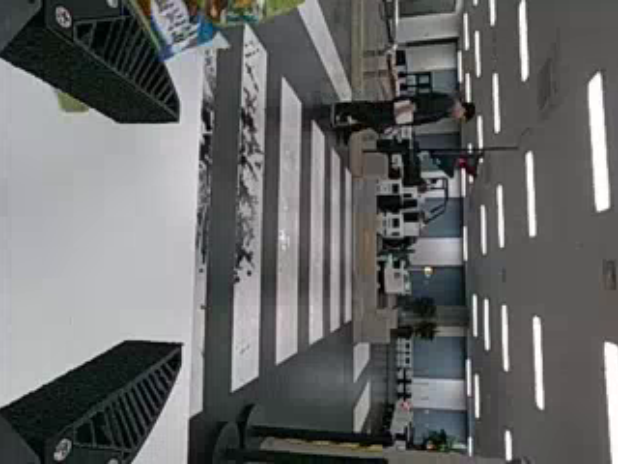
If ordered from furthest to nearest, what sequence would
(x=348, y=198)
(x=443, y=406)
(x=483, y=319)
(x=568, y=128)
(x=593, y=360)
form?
1. (x=443, y=406)
2. (x=483, y=319)
3. (x=348, y=198)
4. (x=568, y=128)
5. (x=593, y=360)

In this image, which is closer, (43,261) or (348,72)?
(43,261)

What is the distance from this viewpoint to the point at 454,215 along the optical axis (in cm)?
1390.4

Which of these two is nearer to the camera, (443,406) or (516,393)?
(516,393)

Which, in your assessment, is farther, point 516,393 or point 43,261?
point 516,393

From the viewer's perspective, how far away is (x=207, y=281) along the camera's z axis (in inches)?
85.63

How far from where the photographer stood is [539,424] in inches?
224.33

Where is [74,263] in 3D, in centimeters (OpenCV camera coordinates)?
(-22.0, 3.0, 40.6)

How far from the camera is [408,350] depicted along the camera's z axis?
1386.8 centimetres

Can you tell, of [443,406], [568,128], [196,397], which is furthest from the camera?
[443,406]

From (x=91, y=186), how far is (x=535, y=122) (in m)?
6.520

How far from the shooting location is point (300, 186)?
3793mm

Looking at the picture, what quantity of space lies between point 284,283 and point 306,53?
7.389ft

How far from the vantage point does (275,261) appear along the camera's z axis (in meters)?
3.164

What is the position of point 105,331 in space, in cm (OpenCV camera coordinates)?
(-20.8, 10.2, 44.2)

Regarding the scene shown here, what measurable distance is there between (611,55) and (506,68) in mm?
4497

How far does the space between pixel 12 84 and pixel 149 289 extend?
25.3cm

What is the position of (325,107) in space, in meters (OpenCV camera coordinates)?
(0.195, -1.436, 4.823)

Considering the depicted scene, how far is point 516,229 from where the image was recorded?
6977 millimetres

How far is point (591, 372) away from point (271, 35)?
4260 mm

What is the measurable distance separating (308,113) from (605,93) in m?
2.724

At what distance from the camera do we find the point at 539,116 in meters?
5.530

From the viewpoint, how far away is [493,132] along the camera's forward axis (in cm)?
886.3
